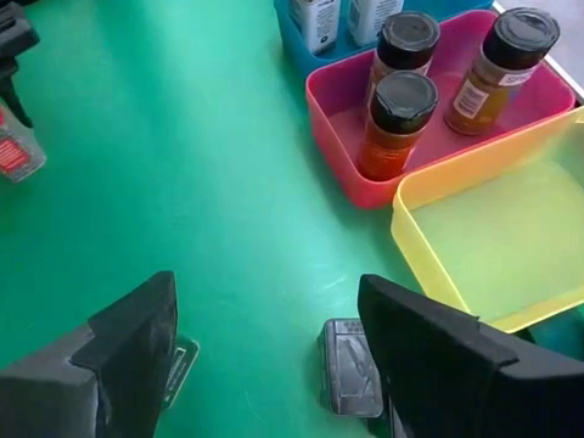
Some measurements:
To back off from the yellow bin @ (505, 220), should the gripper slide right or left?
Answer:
left
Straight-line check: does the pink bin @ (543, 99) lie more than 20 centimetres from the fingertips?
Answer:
Yes.
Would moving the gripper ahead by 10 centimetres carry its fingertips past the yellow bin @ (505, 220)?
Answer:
No.
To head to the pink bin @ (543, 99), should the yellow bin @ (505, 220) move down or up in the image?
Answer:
up
